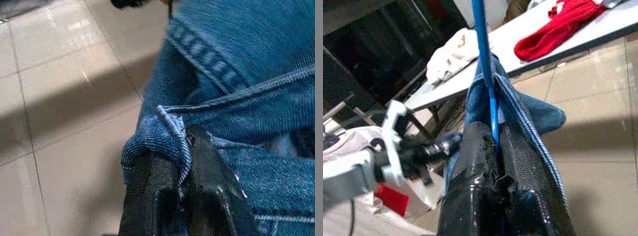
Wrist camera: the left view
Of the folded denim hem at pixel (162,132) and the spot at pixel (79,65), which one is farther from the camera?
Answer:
The spot at pixel (79,65) is the farther one.
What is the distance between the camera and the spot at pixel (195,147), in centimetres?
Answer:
The depth is 7.1 cm.
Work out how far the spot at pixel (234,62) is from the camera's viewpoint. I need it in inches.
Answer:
Looks like 3.8 in.
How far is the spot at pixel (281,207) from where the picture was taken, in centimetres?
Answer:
It's about 7.6 cm away.
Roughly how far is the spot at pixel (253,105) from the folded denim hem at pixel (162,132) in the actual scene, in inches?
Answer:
I'd say 2.1 in.
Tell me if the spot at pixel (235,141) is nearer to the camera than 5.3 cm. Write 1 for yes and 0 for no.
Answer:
0
